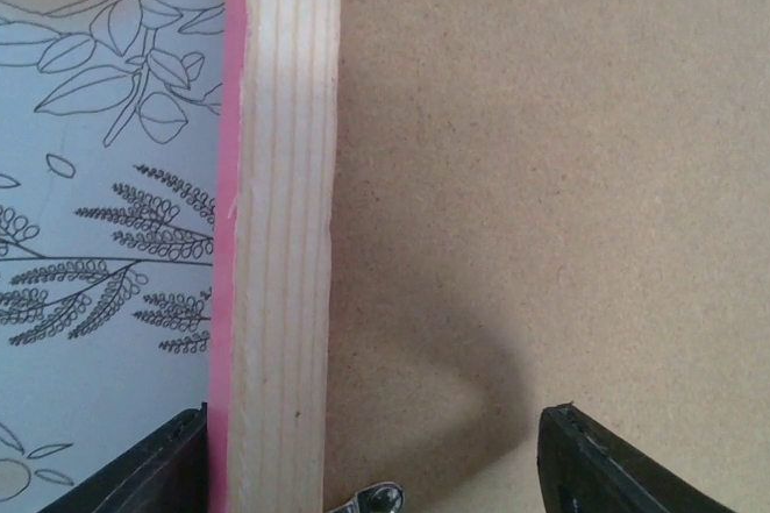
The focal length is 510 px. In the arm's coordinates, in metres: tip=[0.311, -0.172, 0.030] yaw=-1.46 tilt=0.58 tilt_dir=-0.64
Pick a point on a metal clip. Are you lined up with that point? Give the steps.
Metal clip: at (368, 508)
Spot straight below the gripper: (357, 415)
Error right in the picture ≈ 0.003 m
Error up in the picture ≈ -0.020 m
Picture right, in the arm's axes = (cos(yaw), sin(yaw)) = (cos(-1.46), sin(-1.46)) = (0.111, -0.994)
Picture up, in the arm's axes = (-sin(yaw), cos(yaw)) = (0.994, 0.111)
Move = error right · picture right + error up · picture up = 0.003 · (0.111, -0.994) + (-0.020) · (0.994, 0.111) = (-0.020, -0.005) m
Target = tip + move = (0.311, -0.172) + (-0.020, -0.005) = (0.291, -0.177) m
Distance to move = √((-0.020)² + (-0.005)²) = 0.021 m
Lined up (within 0.02 m)? 0.021 ≥ 0.02, so no
